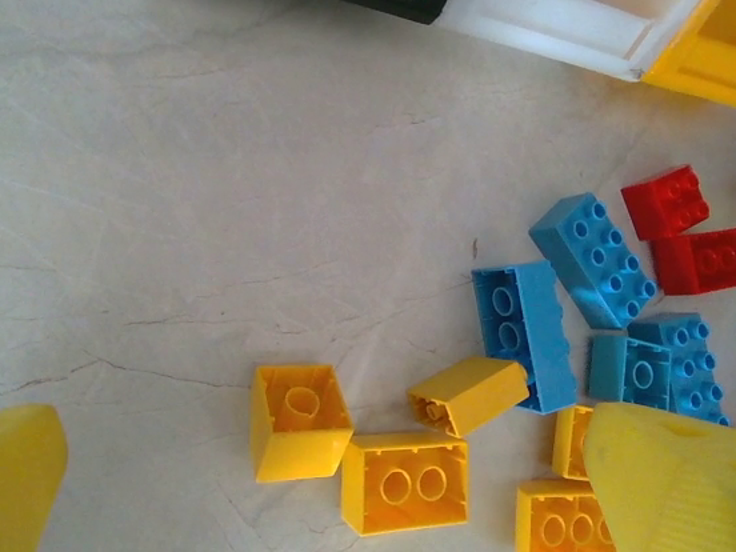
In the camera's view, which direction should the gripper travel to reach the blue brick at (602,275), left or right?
right
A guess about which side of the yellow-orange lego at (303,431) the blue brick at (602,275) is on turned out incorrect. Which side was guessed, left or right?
left
